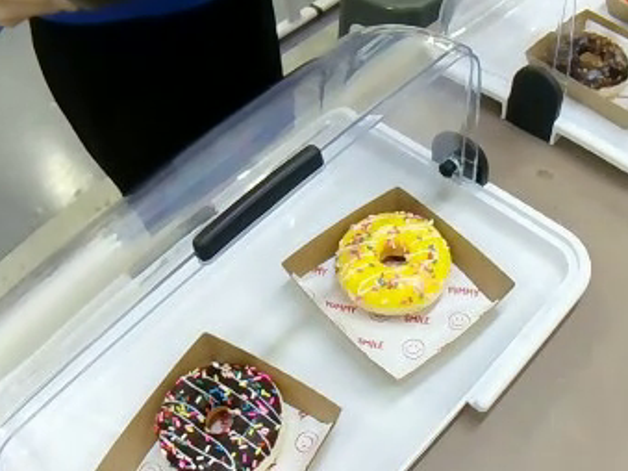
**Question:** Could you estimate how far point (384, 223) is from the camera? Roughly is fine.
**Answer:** Roughly 56 cm.

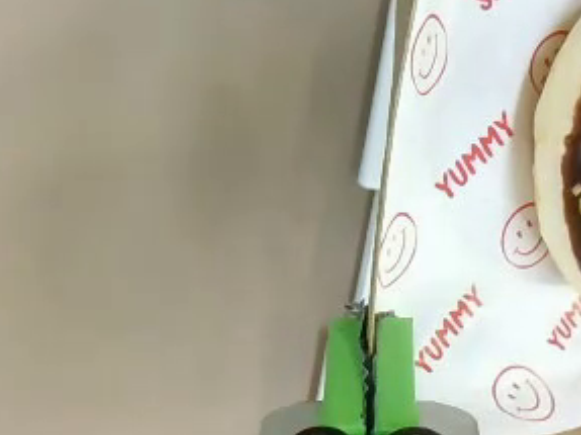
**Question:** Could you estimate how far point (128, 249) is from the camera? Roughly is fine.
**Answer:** Roughly 44 cm.

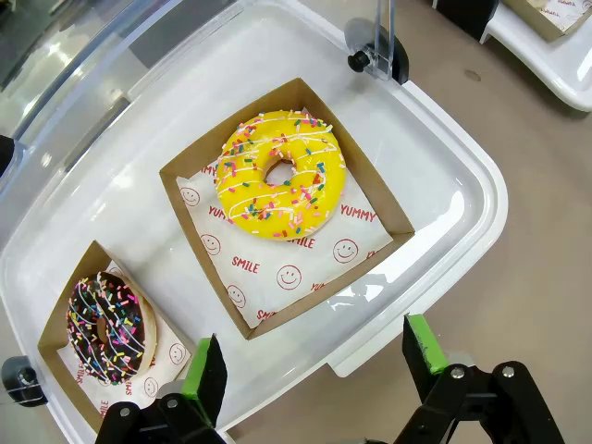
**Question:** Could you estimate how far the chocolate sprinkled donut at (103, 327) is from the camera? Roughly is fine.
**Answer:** Roughly 23 cm.

